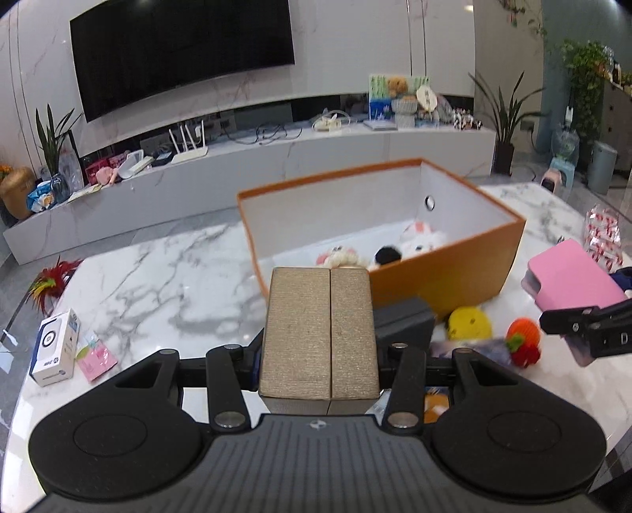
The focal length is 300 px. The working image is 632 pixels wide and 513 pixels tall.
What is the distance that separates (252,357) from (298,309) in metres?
0.026

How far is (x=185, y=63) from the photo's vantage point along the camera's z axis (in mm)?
1126

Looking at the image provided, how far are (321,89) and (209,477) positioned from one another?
68.19 inches

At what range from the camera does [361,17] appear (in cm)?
118.5

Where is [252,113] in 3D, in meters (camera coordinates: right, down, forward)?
(-0.373, -0.865, 1.501)

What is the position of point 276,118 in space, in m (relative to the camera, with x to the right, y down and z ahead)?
(-0.237, -0.852, 1.555)

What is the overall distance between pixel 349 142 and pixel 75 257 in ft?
5.652

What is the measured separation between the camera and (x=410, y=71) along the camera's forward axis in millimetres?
1426

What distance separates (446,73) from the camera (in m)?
1.442

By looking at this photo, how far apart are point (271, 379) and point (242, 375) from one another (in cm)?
1.1

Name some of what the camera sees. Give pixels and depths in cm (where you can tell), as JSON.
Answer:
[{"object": "orange knitted toy", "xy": [523, 341], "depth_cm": 24.9}, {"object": "tan box", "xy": [320, 339], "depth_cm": 10.5}, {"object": "black box", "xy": [403, 324], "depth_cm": 23.7}, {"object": "open orange box", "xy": [446, 272], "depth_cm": 26.6}, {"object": "white carton", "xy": [55, 347]}, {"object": "yellow ball", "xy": [468, 324], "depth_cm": 29.5}]

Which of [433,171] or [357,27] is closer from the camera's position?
[433,171]

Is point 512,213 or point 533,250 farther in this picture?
point 533,250

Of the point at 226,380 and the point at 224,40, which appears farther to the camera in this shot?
the point at 224,40

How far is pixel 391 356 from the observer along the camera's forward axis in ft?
0.350

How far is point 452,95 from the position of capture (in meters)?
1.552

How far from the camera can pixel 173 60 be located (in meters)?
1.095

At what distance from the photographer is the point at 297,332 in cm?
10.7
